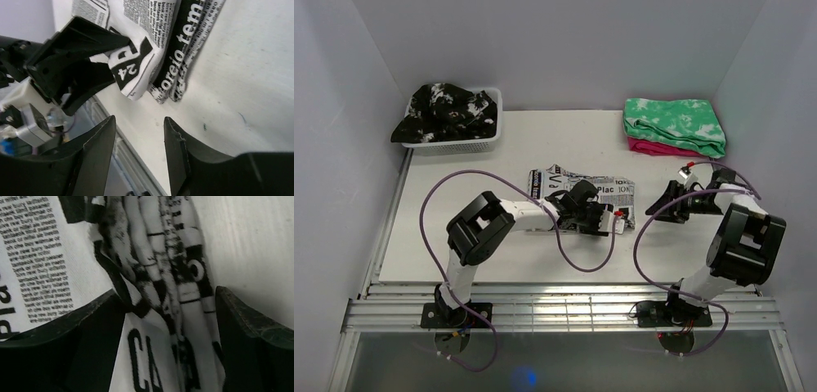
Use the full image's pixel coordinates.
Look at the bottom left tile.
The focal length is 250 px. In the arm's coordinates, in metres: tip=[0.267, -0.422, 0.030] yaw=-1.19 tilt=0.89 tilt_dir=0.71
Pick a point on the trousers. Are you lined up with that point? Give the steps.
Trousers: at (36, 204)
Where the gripper would land if lowered vertically: (170, 292)
Gap right in the image: about -0.070 m
Gap up in the image: about 0.052 m
Image right, in the arm's axes = (cos(yaw), sin(yaw)) = (cos(-1.19), sin(-1.19)) = (0.372, -0.928)
Image up, in the arm's axes = (-sin(yaw), cos(yaw)) = (0.928, 0.372)
Move = gap right * image right + gap up * image up = -0.070 * (0.372, -0.928) + 0.052 * (0.928, 0.372) = (0.022, 0.084) m
Goal = tip + move = (0.267, -0.422) + (0.022, 0.084) = (0.289, -0.338) m
Length of the move = sqrt(0.022^2 + 0.084^2) = 0.087 m
Lined up (within 0.02 m)? 0.087 >= 0.02, so no
